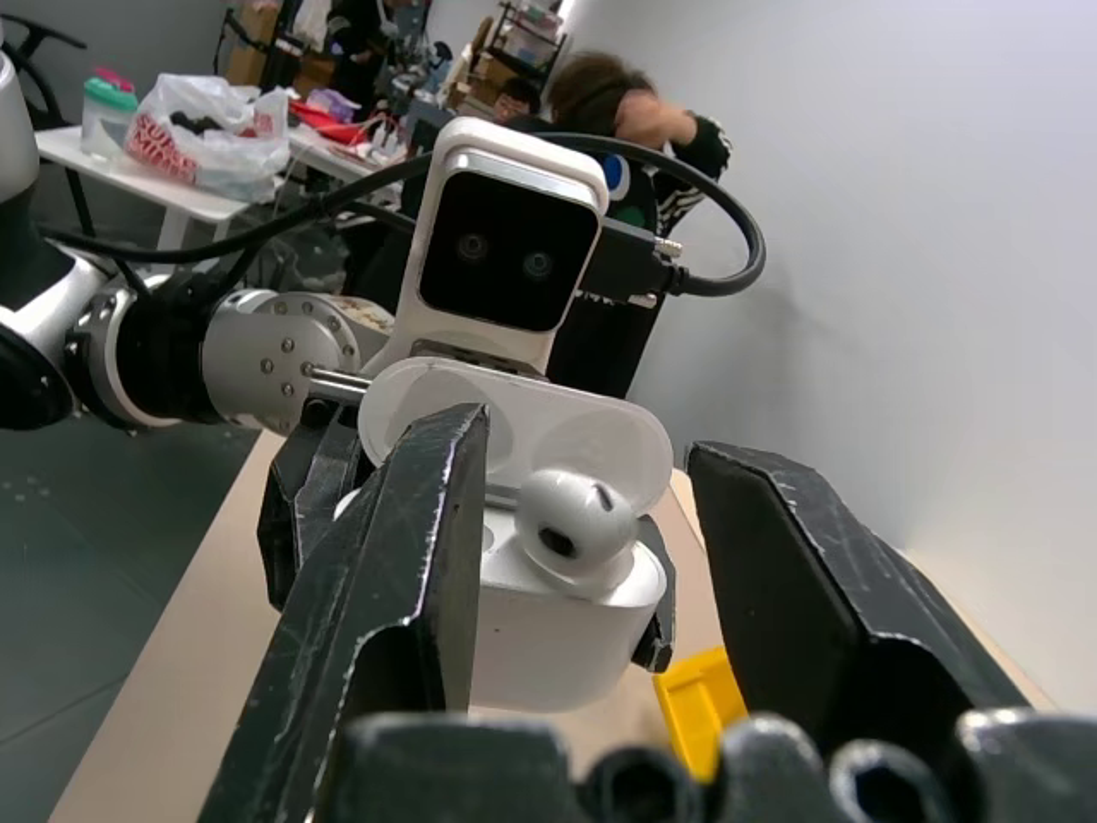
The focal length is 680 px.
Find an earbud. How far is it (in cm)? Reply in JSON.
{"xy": [576, 523], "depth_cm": 10.3}
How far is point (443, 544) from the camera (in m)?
0.06
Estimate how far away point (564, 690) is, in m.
0.12
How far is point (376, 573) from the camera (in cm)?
6.0
